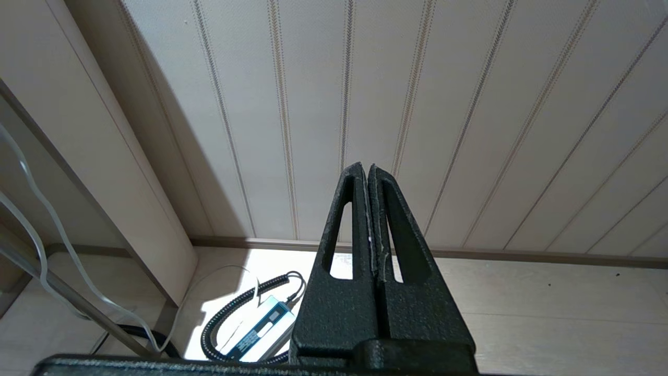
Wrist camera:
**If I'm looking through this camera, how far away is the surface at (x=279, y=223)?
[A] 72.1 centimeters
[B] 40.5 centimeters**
A

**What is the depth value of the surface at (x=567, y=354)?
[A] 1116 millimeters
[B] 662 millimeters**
B

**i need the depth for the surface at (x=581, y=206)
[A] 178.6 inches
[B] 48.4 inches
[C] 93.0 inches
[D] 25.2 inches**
D

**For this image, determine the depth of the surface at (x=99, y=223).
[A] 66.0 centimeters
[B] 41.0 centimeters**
A

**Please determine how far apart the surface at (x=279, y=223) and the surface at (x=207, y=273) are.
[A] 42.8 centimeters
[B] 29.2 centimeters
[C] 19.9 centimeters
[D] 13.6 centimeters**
C

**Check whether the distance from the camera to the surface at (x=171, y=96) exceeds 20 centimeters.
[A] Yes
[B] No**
A

